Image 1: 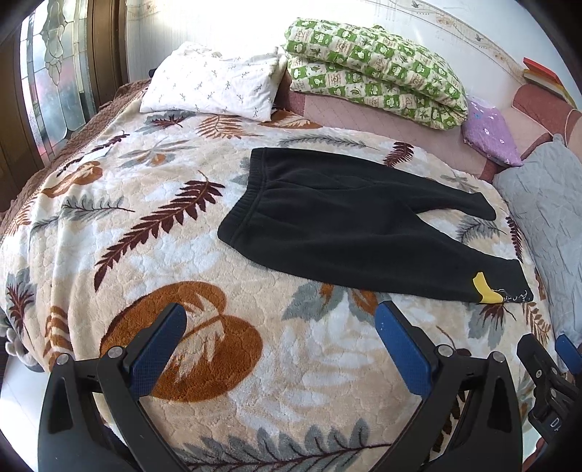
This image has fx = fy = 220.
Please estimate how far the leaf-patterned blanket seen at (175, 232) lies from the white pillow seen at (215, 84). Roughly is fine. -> That's roughly 43 centimetres.
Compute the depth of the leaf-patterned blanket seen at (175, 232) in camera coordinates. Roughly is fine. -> It's about 24 centimetres away.
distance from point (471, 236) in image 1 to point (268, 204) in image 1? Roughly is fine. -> It comes to 38 centimetres.
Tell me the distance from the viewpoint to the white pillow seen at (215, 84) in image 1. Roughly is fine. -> That's 45 centimetres.
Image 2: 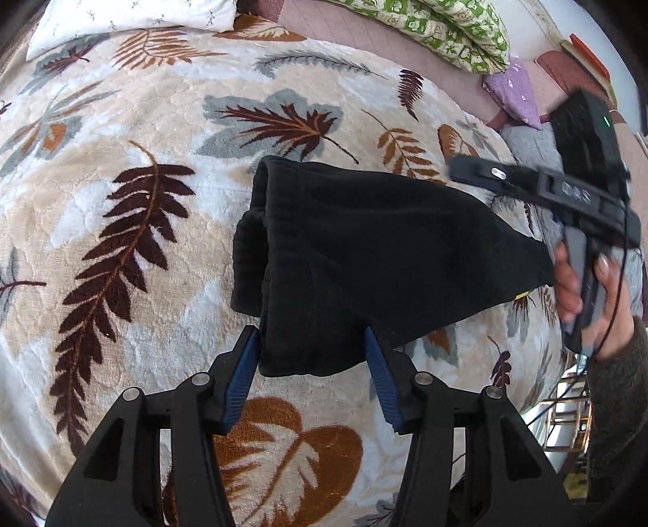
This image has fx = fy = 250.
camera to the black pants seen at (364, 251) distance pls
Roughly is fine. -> The black pants seen at (364, 251) sits about 15 centimetres away.
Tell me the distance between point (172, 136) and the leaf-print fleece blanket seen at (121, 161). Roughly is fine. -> I'd say 5 centimetres.
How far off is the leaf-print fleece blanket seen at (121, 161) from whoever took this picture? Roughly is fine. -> Close to 13 centimetres.
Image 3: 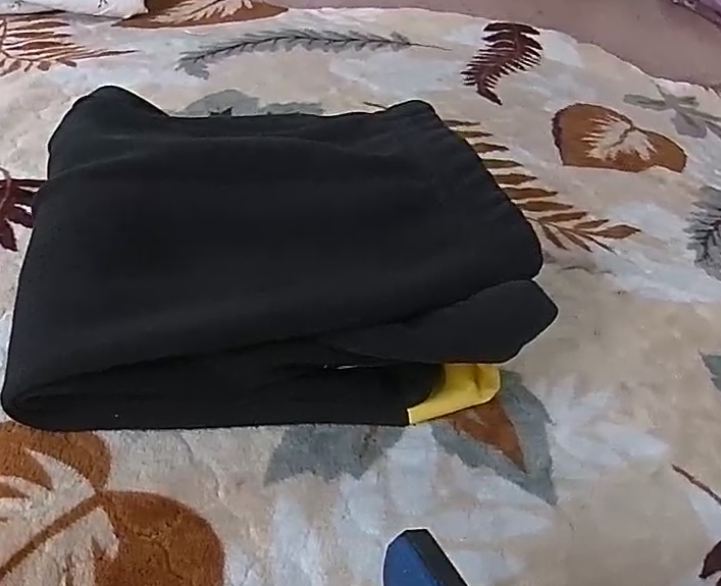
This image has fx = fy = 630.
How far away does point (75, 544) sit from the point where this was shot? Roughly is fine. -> That's 16 centimetres.
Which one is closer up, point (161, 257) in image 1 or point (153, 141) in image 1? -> Point (161, 257) in image 1 is nearer.
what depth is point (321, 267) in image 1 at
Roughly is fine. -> That's 23 centimetres.
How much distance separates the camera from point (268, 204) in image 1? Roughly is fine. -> Its depth is about 27 centimetres.
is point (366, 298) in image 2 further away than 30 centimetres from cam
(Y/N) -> N.
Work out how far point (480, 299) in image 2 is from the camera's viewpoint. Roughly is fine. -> 20 centimetres.
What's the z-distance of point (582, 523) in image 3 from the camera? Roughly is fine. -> 21 centimetres from the camera.
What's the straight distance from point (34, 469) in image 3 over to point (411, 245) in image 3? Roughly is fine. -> Approximately 15 centimetres.
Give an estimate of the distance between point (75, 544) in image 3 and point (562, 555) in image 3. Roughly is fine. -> Straight line: 16 centimetres.
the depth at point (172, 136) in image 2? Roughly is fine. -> 16 centimetres, roughly.
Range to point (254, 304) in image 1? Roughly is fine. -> That's 20 centimetres.
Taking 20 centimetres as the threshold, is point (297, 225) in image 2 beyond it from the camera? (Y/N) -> N.
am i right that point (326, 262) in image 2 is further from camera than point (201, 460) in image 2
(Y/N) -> Y.
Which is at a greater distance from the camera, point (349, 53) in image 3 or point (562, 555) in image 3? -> Point (349, 53) in image 3.
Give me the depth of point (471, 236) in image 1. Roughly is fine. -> The camera is 31 centimetres from point (471, 236) in image 1.
